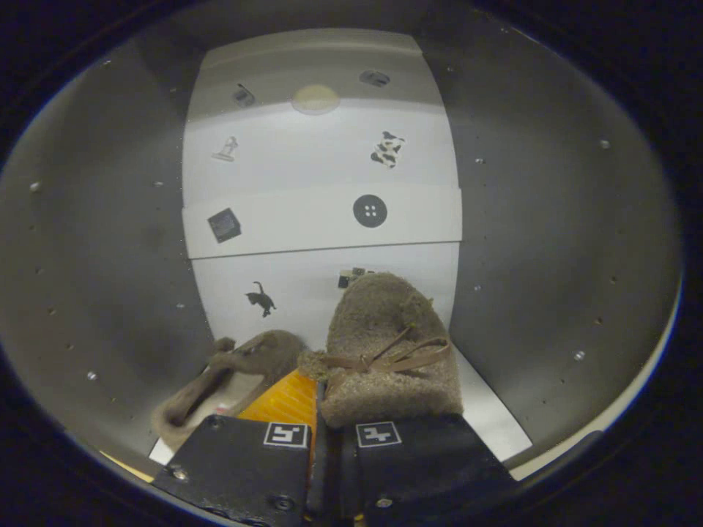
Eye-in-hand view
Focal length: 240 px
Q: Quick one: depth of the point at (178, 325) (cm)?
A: Approximately 21.4 cm.
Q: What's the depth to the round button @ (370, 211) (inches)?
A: Approximately 10.5 in.
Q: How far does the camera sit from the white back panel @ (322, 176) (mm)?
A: Approximately 253 mm.
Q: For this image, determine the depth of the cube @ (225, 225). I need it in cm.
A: Approximately 25.3 cm.
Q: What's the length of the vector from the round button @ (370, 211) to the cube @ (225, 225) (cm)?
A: Approximately 17.5 cm.
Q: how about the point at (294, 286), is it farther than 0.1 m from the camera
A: Yes.
